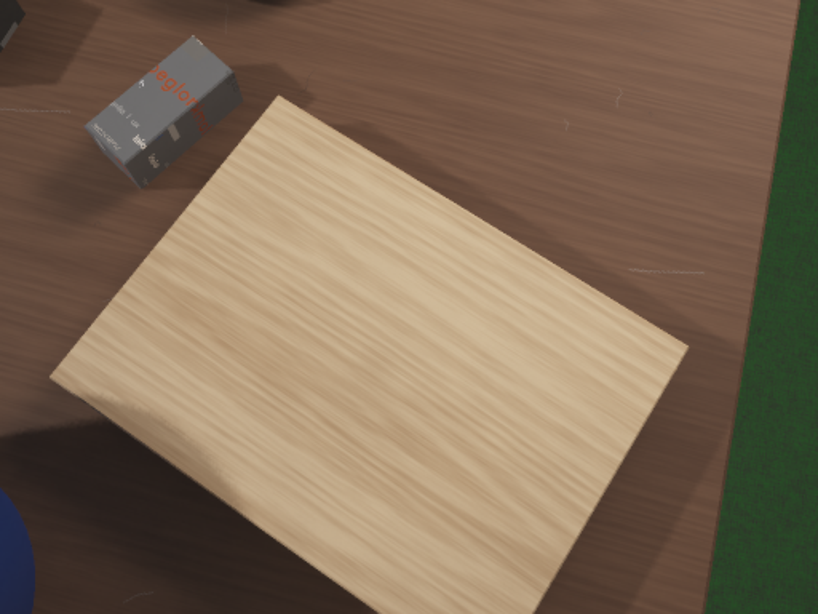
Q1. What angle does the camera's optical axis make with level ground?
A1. 73 degrees

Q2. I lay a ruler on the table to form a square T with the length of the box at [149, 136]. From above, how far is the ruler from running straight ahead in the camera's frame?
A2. 46 degrees

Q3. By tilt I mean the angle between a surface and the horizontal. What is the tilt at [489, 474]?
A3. 0 degrees

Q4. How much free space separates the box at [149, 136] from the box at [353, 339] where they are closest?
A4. 0.026 meters

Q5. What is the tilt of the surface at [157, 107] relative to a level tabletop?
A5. 0 degrees

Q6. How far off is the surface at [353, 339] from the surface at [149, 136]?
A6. 0.135 meters

